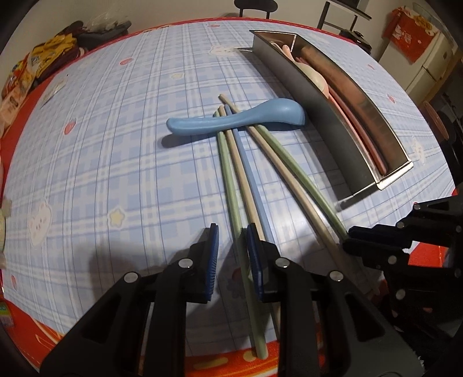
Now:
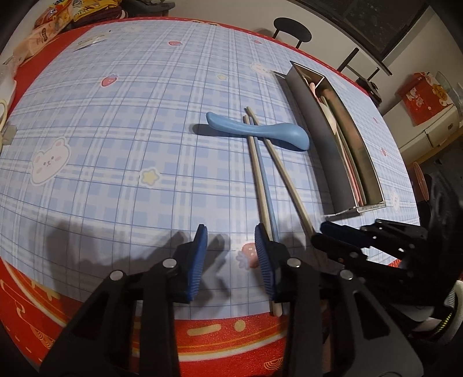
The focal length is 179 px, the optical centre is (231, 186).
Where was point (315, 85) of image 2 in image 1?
[290, 47]
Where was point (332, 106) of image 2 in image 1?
[314, 64]
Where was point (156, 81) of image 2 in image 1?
[110, 108]
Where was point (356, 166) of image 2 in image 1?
[362, 125]
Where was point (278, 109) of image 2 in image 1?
[249, 87]
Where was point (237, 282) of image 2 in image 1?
[234, 314]
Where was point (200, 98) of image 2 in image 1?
[154, 109]
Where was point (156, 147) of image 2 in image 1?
[117, 182]
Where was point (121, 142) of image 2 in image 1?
[86, 188]
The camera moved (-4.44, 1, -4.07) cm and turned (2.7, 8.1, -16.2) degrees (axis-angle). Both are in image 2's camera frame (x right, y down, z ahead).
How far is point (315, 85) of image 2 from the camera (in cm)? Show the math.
In image 1: (290, 47)
Lens distortion: too large to triangulate
Depth ~ 31.1 cm
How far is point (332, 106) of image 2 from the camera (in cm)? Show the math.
In image 1: (314, 64)
Lens distortion: too large to triangulate
Depth ~ 28.6 cm
